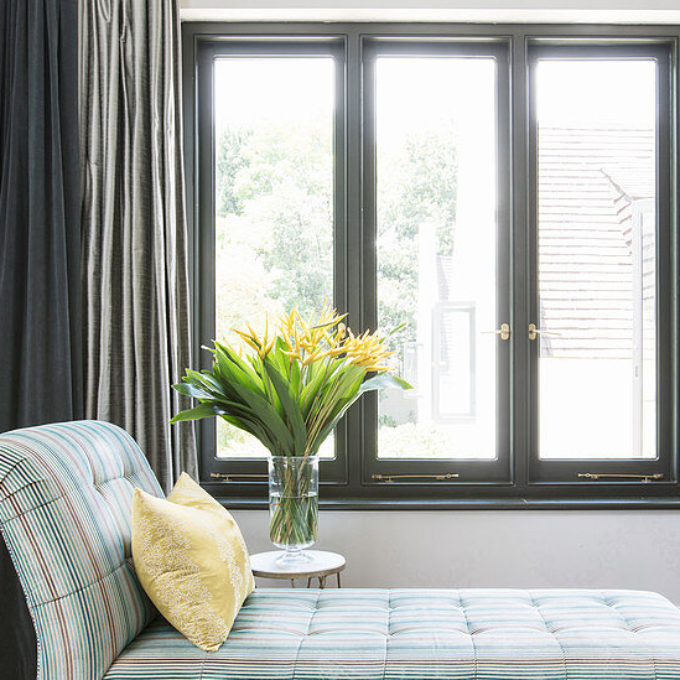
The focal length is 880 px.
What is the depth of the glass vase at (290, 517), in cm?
248.8
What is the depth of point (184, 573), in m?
1.88
